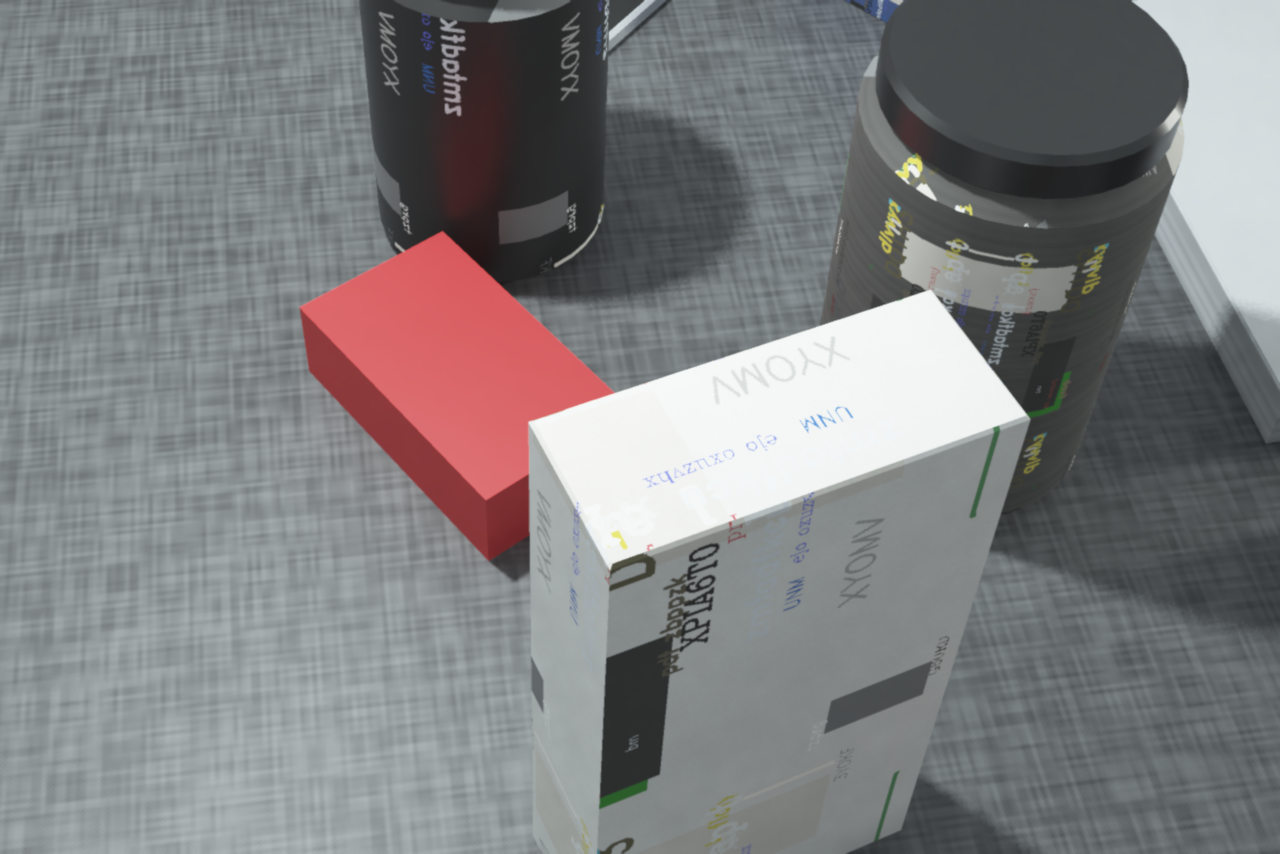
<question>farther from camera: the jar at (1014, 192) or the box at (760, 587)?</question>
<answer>jar</answer>
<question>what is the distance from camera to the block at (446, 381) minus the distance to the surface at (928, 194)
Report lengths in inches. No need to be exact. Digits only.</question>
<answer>3</answer>
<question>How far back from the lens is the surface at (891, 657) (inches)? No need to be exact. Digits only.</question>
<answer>17</answer>
